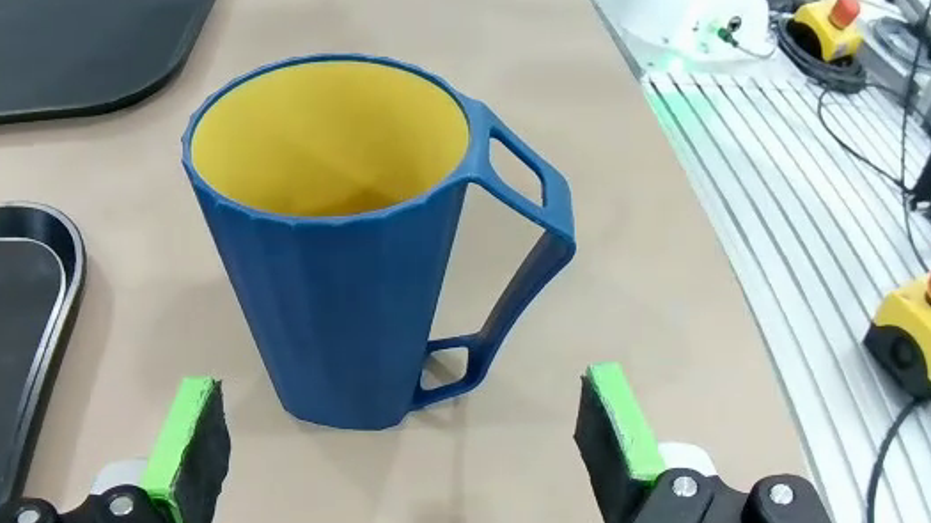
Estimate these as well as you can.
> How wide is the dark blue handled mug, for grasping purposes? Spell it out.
ninety-four millimetres
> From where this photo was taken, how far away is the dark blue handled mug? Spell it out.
two hundred fifteen millimetres
